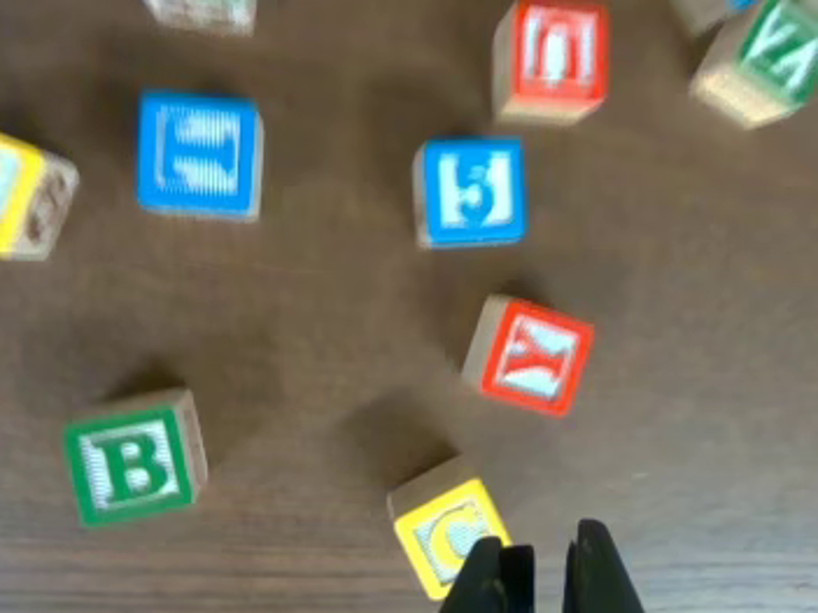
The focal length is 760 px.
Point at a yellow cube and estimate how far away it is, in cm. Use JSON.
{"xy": [443, 513], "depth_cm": 23.6}
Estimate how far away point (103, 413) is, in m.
0.215
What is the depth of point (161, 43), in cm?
23.7
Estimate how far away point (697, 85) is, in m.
0.272
